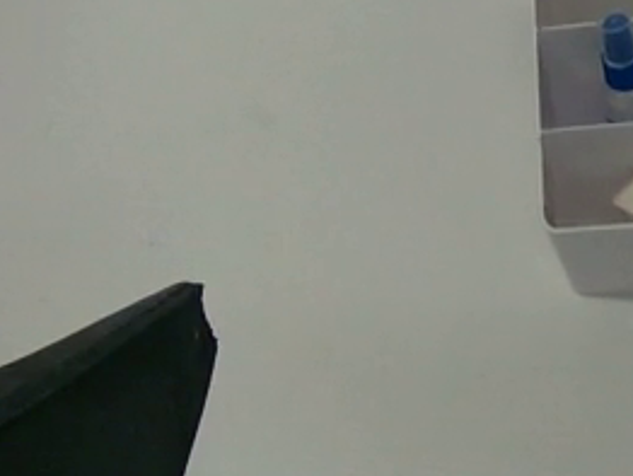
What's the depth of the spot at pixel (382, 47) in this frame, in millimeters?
It's roughly 669 millimeters from the lens.
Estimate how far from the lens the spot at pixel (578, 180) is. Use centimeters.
Close to 49.5 centimeters.
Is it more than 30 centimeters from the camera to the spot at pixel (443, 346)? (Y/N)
Y
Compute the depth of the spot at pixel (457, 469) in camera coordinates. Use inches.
Roughly 19.3 inches.
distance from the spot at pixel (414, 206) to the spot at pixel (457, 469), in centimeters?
~17.0 centimeters
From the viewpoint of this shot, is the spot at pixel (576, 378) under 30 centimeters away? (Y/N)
N
